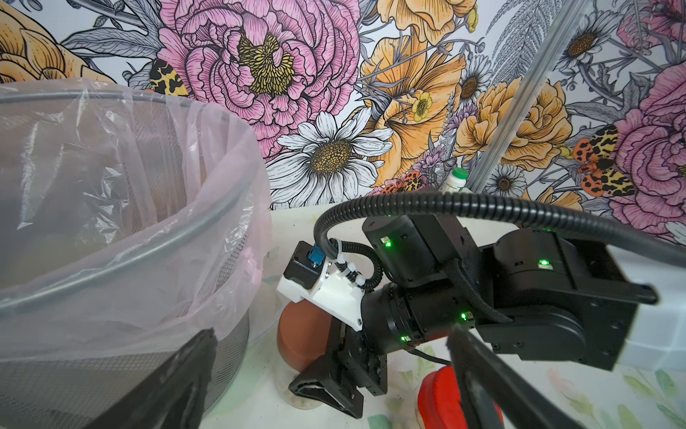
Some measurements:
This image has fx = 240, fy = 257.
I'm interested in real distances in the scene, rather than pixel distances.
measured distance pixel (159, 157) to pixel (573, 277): 13.8 inches.
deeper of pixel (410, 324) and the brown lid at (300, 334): The brown lid at (300, 334).
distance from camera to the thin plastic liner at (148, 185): 9.3 inches.
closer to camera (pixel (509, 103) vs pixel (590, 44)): Pixel (590, 44).
